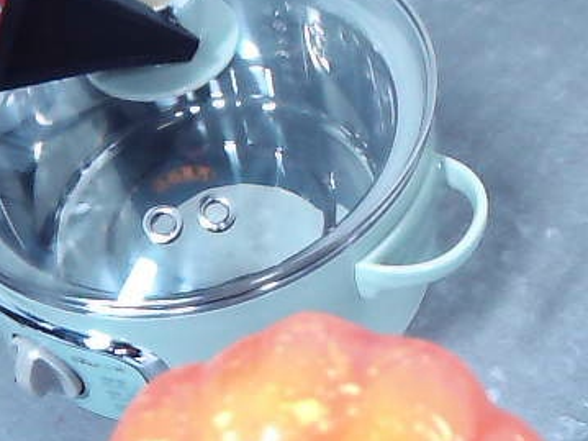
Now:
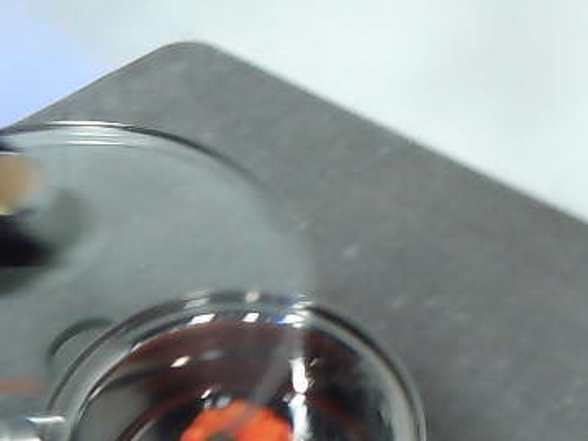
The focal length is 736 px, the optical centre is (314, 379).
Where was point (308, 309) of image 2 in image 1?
out of view
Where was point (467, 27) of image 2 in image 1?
out of view
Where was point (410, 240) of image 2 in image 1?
out of view
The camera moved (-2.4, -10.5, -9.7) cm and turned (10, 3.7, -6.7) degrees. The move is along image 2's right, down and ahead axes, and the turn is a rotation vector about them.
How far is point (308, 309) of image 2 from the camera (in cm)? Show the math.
Same point in image 1: out of view, so can't triangulate
Depth ≈ 51.4 cm
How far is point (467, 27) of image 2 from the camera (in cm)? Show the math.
Same point in image 1: out of view, so can't triangulate
Depth ≈ 73.8 cm
